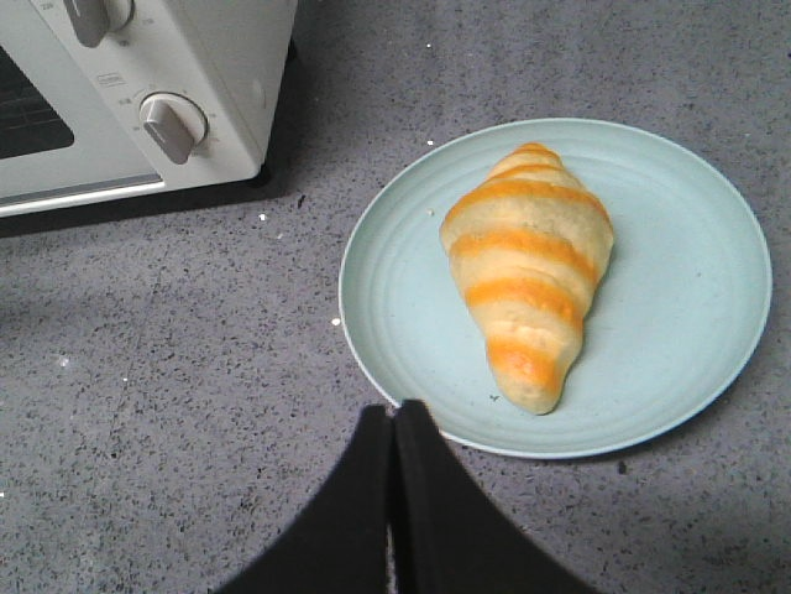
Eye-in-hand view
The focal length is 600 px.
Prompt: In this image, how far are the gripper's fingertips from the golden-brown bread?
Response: about 181 millimetres

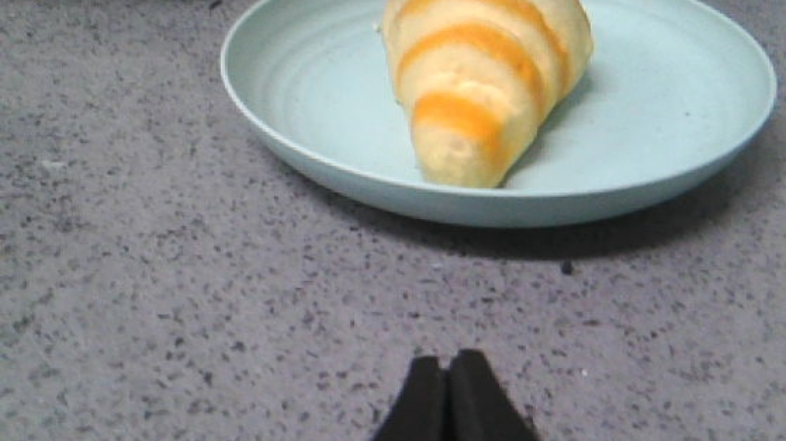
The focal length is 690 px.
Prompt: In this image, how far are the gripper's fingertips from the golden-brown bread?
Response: about 148 millimetres

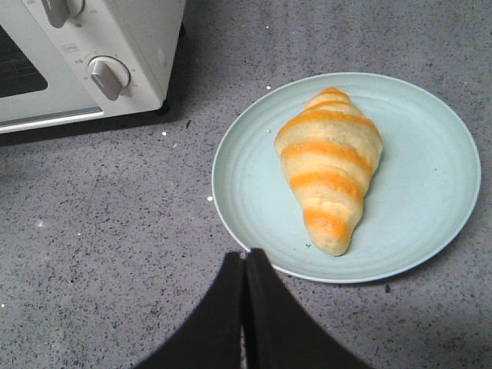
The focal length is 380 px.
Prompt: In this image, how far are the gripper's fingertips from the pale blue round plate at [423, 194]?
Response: about 217 millimetres

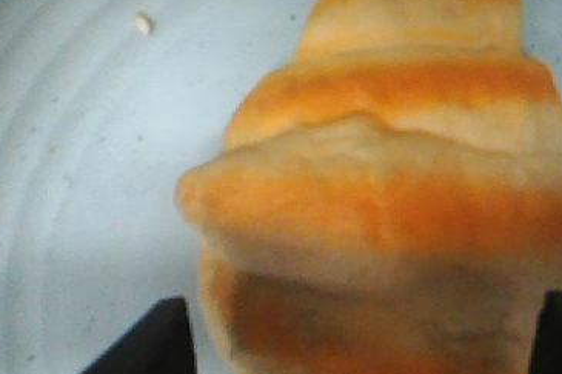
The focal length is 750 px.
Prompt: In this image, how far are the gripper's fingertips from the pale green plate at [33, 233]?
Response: about 84 millimetres

